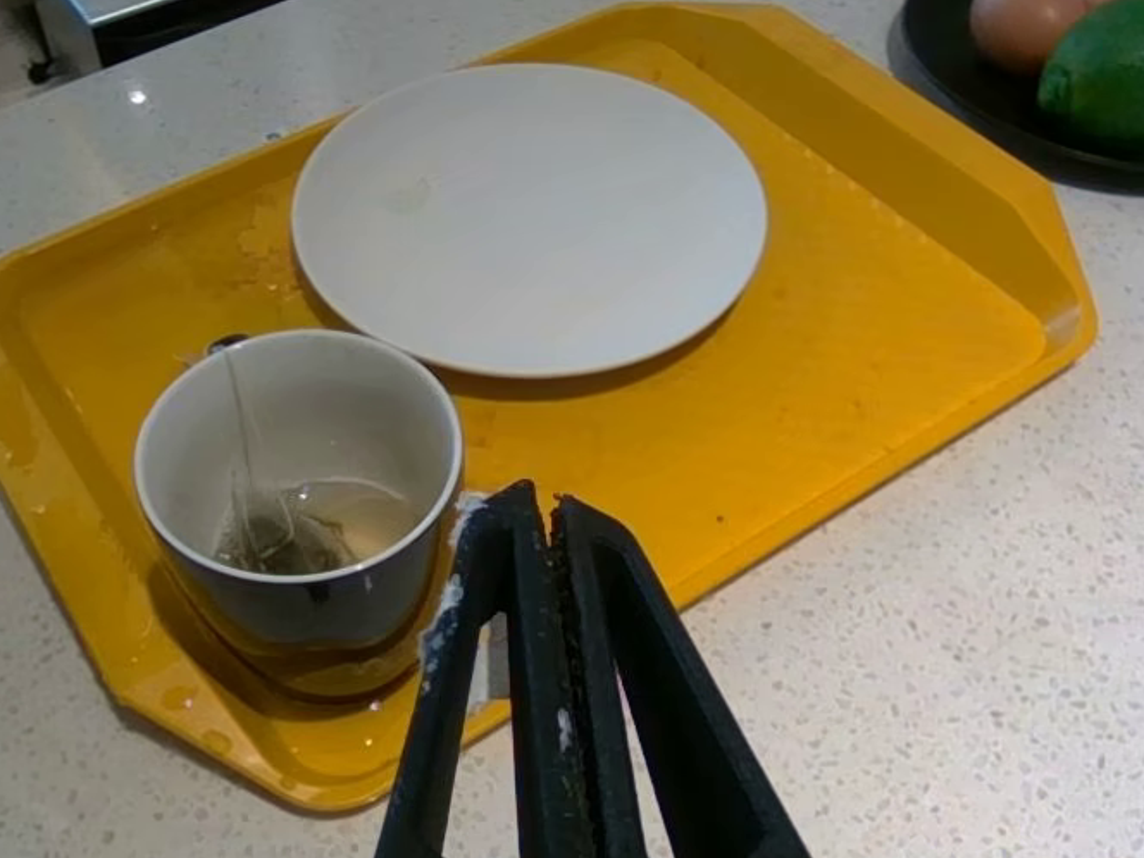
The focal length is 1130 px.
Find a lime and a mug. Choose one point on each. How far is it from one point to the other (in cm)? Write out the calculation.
Lime: pixel (1139, 66), depth ≈ 48.0 cm
Mug: pixel (297, 455), depth ≈ 35.6 cm
Offset across the image ≈ 38.8 cm
Depth offset = 48.0 − 35.6 = 12.4 cm
Straight-line distance = √(offset across the image² + depth offset²) = √(38.8² + 12.4²) = 40.7 cm
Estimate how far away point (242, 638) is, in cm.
32.2
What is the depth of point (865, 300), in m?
0.47
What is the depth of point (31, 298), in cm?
47.3
